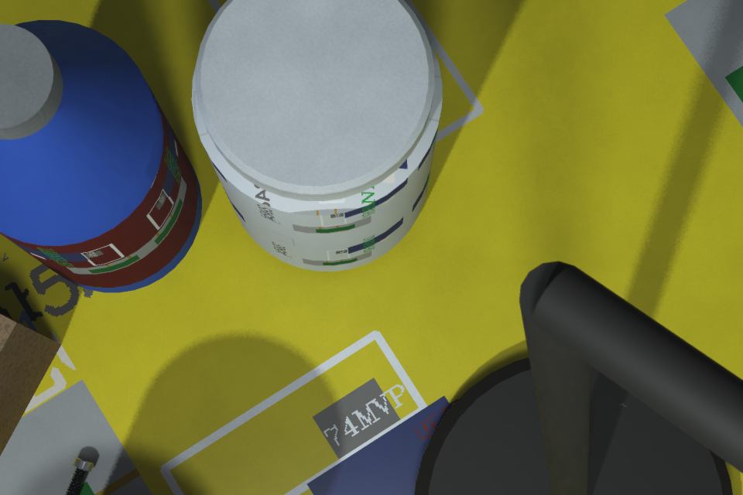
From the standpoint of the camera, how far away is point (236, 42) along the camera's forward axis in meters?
0.458

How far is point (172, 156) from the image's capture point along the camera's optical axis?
20.05 inches

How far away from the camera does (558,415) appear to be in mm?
323

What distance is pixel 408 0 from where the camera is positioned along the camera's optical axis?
0.611m

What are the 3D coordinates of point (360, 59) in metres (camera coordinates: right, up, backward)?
(-0.003, 0.058, -0.457)

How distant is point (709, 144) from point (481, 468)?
0.162 meters

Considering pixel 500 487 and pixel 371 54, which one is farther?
pixel 500 487

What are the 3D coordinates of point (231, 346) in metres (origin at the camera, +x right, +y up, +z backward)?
(-0.055, -0.039, -0.587)

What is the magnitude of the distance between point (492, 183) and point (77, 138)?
209mm

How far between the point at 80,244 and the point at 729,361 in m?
0.261

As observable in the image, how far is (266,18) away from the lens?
459mm

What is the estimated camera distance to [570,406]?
312 millimetres

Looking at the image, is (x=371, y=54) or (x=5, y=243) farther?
(x=5, y=243)

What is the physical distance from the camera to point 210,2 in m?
0.611

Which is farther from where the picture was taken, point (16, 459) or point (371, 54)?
point (16, 459)

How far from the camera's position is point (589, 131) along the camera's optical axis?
1.974 ft

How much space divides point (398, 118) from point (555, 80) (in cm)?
16.8
